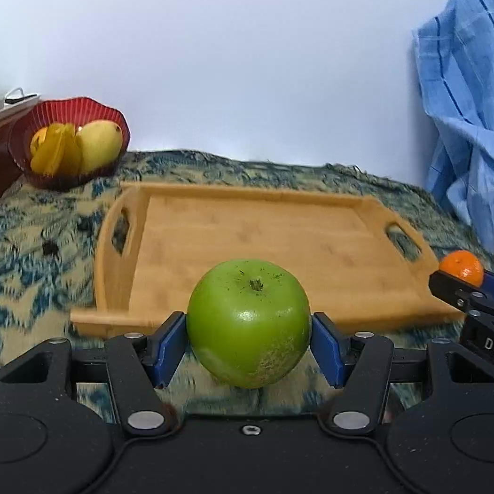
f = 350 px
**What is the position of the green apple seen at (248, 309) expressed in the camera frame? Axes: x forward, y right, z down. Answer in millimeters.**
(128, -1, 28)

